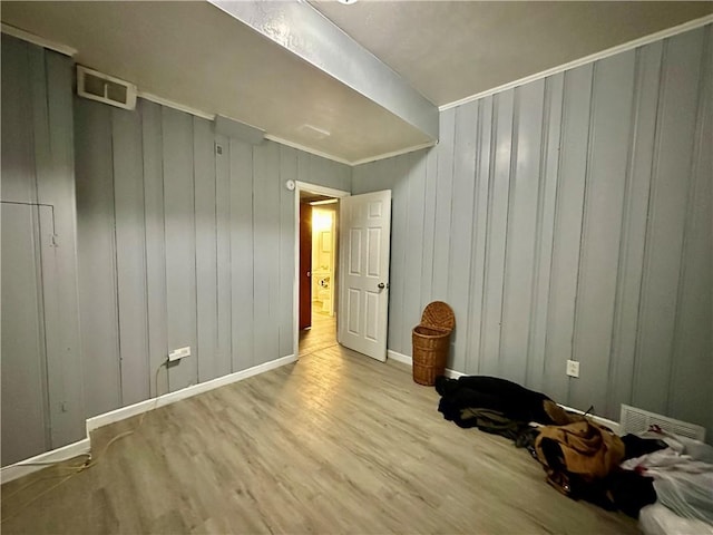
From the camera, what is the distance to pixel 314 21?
1694 millimetres

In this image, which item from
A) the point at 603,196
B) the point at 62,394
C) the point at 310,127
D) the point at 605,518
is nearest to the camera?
the point at 605,518

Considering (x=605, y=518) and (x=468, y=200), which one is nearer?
(x=605, y=518)

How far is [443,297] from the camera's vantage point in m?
2.97

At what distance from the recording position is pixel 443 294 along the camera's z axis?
9.77ft

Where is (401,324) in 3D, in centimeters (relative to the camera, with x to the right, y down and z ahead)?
(52, 67, 336)

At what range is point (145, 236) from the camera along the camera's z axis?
2236 mm

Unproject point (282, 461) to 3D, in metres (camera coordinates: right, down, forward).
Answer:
(-0.45, 1.19, 1.77)

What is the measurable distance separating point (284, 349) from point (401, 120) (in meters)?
2.59

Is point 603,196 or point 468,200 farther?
point 468,200

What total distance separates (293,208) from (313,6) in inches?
71.7

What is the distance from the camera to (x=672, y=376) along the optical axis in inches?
73.0

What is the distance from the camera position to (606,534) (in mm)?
1354

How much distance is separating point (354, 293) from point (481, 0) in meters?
2.86

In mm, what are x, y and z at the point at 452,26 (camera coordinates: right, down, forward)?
(597, -1493, 1792)

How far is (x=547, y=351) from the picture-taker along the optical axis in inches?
91.9

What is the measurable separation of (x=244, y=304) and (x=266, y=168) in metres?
1.38

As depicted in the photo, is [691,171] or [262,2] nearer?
[262,2]

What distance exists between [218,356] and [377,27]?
286cm

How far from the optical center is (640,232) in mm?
1946

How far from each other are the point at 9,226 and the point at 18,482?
1398mm

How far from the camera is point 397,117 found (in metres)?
2.39

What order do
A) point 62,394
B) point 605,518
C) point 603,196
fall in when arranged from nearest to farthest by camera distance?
1. point 605,518
2. point 62,394
3. point 603,196
